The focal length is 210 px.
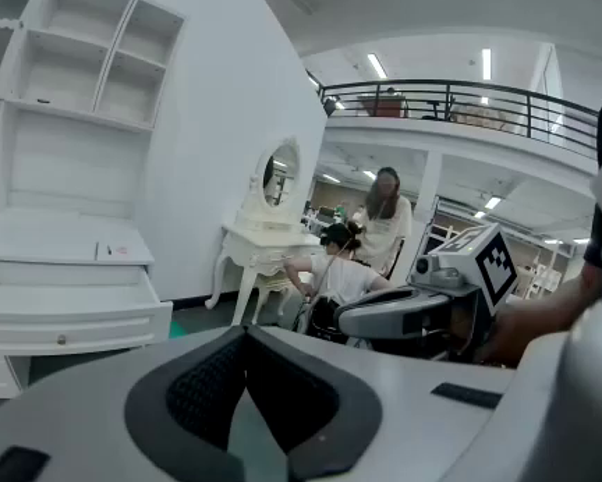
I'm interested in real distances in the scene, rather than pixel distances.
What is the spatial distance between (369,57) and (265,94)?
3.88 m

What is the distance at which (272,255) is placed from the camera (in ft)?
4.79

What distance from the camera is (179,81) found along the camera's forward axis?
0.90 meters

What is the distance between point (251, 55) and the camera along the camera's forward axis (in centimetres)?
120.0

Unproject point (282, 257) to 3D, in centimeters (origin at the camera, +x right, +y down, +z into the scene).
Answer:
(-13.4, 11.8, 155.0)

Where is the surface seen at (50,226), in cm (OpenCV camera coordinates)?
(-100.2, -3.7, 47.7)

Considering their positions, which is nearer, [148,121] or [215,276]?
[148,121]

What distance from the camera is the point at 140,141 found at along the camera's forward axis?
0.87 m

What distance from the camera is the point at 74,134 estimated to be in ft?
1.89

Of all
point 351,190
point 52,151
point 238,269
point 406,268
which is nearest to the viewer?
point 52,151

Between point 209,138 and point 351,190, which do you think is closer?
point 209,138

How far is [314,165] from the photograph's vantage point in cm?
223.3

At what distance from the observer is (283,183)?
2.00 metres

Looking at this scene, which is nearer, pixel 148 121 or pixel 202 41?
pixel 148 121

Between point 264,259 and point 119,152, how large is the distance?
1.12 meters

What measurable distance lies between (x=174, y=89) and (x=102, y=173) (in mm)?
657

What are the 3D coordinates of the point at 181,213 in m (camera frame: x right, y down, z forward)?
(-0.787, -0.178, 1.243)

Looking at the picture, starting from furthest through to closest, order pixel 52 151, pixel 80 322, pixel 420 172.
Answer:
pixel 420 172 → pixel 52 151 → pixel 80 322

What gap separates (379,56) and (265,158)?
4.11 m

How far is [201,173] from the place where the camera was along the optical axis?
1257 mm

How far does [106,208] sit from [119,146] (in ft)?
1.18

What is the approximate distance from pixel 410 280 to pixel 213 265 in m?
1.61

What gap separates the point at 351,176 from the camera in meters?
5.66
